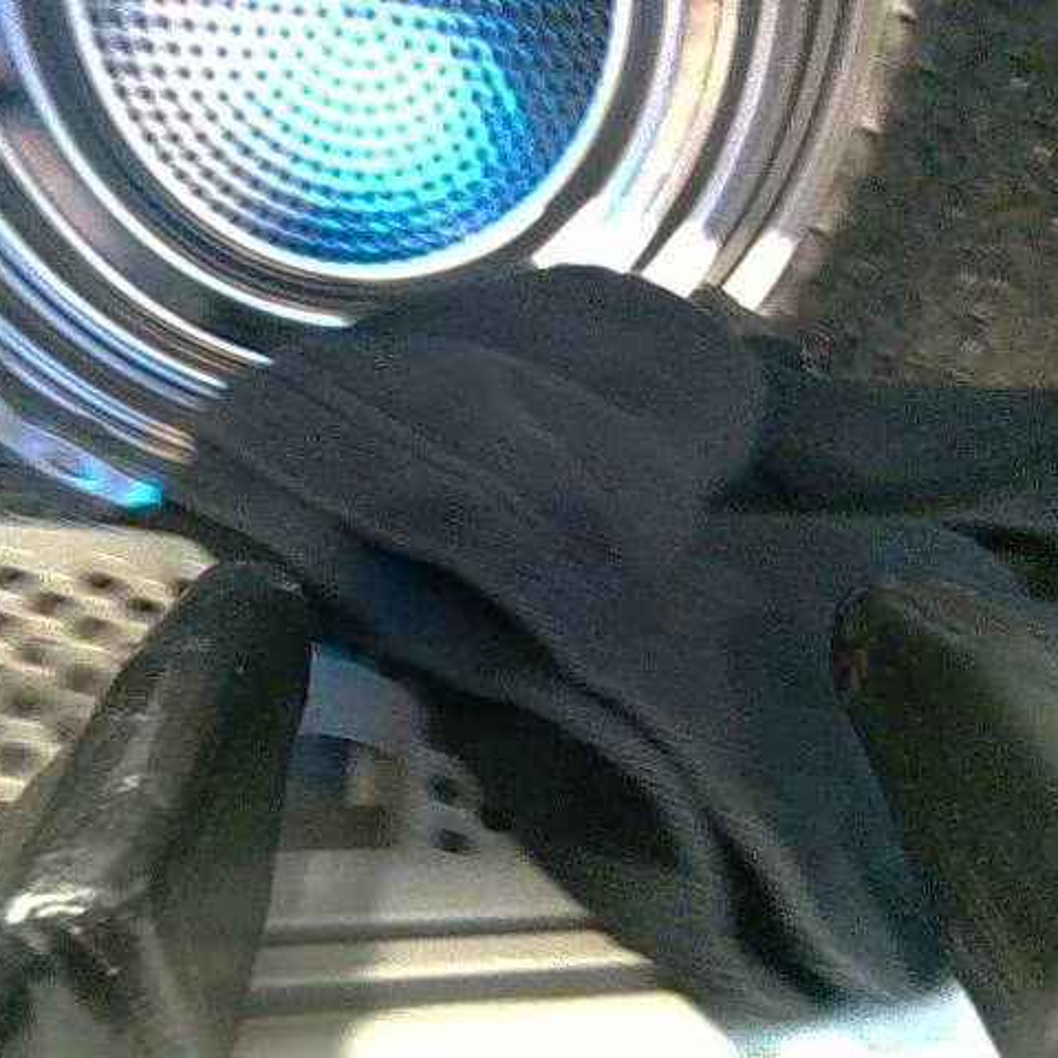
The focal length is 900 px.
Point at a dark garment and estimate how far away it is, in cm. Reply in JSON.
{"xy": [605, 519], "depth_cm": 11.8}
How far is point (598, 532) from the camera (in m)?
0.116
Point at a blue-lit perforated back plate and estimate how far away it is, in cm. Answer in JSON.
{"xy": [355, 133], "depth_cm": 56.8}
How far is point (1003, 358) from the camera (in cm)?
40.9
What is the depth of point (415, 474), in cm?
11.2
